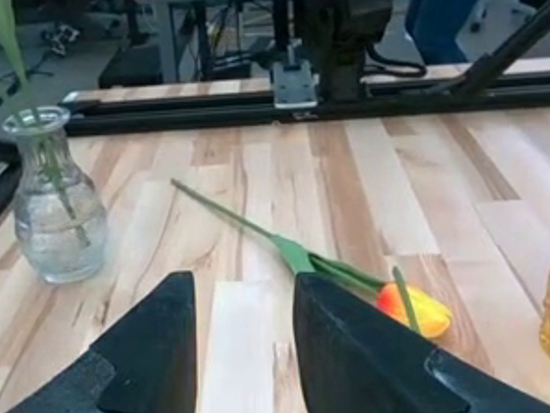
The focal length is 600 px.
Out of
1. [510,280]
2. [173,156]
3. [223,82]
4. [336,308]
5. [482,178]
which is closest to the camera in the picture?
[336,308]

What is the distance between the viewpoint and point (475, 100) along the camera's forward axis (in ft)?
2.46

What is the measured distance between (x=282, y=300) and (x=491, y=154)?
315 millimetres

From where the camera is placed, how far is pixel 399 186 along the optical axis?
592mm

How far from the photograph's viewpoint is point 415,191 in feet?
1.91

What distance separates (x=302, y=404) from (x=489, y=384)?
306 mm

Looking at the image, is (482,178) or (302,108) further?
(302,108)

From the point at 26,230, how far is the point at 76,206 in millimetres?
43

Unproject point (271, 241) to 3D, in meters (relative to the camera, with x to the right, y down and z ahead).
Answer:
(-0.005, 0.030, 0.517)

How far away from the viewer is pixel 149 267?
1.602 ft

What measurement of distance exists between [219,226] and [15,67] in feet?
0.75

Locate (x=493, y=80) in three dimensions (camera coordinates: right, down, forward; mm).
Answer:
(254, -149, 747)

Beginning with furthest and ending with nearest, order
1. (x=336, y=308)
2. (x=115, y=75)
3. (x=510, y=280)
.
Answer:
(x=115, y=75) → (x=510, y=280) → (x=336, y=308)

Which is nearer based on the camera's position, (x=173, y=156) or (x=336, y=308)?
(x=336, y=308)

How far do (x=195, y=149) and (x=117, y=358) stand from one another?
2.067 feet

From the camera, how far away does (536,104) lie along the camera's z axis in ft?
2.45

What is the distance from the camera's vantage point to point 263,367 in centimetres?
38.6

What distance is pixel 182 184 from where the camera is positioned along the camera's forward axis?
611mm

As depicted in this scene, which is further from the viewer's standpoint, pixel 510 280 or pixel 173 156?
pixel 173 156

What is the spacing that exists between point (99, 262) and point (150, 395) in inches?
17.36

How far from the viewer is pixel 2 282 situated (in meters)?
0.47

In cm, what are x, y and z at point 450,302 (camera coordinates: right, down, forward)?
(12.0, 6.7, 43.9)

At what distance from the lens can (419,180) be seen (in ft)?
1.97
